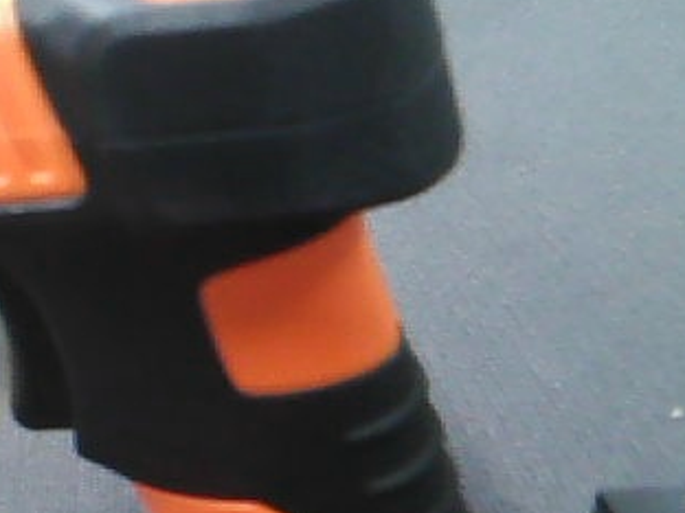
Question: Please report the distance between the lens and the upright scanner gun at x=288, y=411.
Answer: 12.5 centimetres.

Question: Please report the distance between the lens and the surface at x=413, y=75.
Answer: 11.0 centimetres.

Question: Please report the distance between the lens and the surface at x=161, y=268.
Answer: 11.6 centimetres.

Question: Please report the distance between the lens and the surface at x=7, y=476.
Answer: 31.6 centimetres.

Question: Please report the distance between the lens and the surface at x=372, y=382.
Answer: 12.9 centimetres.

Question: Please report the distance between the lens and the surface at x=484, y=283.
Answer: 34.6 centimetres.

